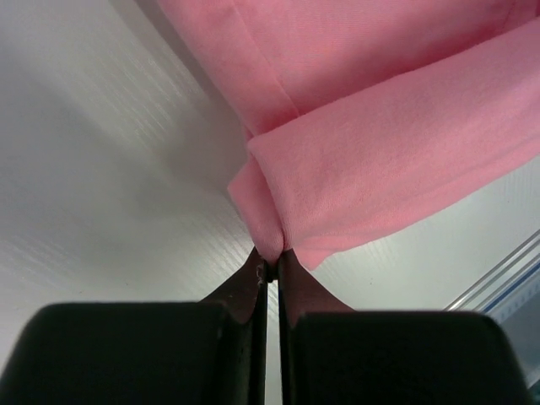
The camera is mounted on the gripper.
**Does the end effector have to travel left to line up with the pink cloth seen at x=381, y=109? (Y/N)**
N

**From the tips of the fingers, how far forward along the approach axis is the pink cloth? Use mm.**
35

